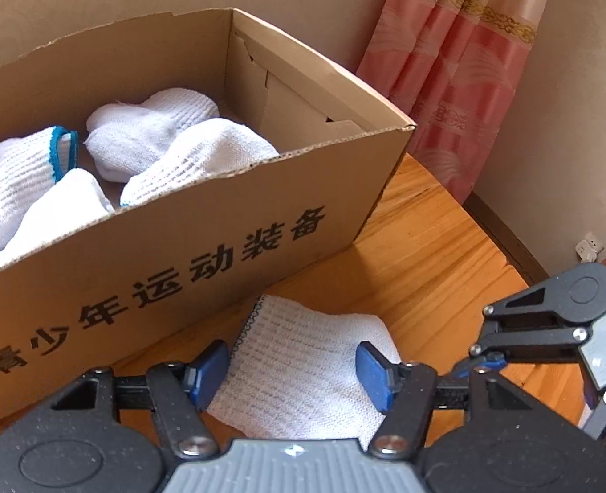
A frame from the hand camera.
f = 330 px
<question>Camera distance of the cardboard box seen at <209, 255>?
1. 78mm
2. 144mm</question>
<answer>2</answer>
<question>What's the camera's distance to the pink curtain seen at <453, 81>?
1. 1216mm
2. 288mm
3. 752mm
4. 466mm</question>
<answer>3</answer>
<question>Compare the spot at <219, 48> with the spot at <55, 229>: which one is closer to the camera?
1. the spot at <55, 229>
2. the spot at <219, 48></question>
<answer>1</answer>
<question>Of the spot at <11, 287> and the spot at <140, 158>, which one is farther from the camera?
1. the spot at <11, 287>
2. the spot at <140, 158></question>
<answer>2</answer>
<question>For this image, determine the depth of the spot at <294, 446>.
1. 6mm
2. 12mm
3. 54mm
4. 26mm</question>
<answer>3</answer>
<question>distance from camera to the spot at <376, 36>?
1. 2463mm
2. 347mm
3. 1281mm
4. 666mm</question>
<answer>4</answer>
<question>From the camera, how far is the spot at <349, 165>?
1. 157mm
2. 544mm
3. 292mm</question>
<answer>1</answer>
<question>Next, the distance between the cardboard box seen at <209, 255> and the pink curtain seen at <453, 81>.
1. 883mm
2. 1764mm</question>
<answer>1</answer>
